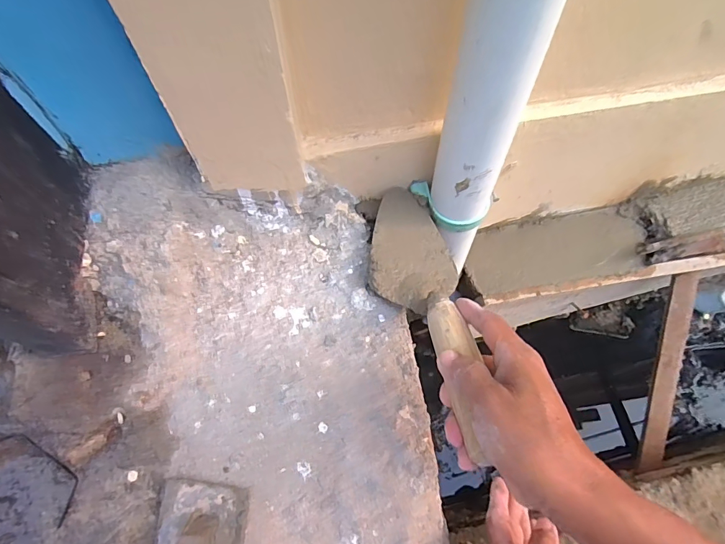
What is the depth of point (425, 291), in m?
0.337
